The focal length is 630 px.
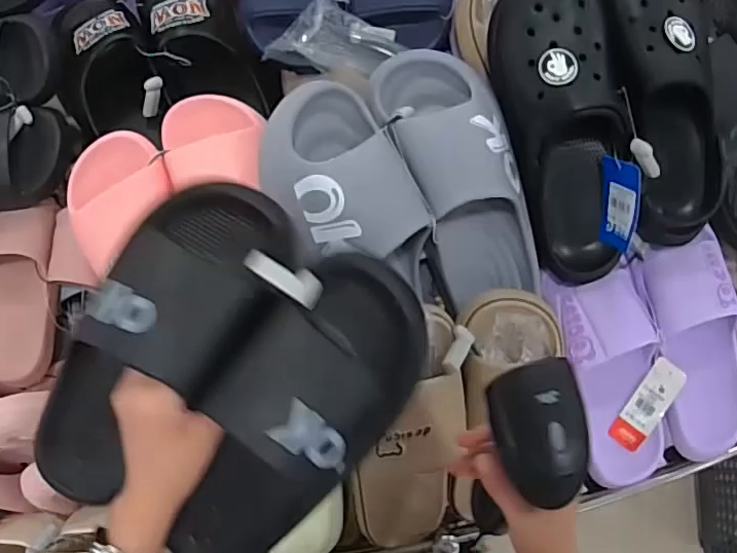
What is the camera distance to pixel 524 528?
38.1cm

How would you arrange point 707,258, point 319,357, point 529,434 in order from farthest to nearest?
point 707,258 → point 319,357 → point 529,434

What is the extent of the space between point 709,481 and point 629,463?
0.82m

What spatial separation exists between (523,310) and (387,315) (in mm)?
174

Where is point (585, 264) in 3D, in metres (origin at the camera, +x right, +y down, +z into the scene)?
(0.203, -0.008, 0.563)

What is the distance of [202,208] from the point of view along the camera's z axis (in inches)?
16.43

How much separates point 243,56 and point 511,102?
289 millimetres

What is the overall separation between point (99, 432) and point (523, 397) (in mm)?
283

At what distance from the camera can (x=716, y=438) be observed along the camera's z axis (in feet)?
1.82

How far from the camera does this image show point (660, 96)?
512mm

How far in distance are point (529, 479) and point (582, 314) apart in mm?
239

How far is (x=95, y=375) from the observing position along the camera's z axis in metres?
0.39

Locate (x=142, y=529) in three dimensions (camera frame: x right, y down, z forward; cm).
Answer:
(-13.7, 16.7, 36.6)

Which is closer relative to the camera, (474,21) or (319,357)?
(319,357)

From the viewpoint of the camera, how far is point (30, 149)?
21.78 inches

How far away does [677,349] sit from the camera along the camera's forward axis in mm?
577

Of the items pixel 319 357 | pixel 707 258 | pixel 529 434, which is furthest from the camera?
pixel 707 258

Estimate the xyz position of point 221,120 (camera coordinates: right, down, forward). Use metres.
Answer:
(-0.129, -0.139, 0.541)

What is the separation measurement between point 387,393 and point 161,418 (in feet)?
0.48

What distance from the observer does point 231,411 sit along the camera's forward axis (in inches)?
14.99

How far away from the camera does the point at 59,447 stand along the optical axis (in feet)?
1.32

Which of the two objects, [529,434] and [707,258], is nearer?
[529,434]
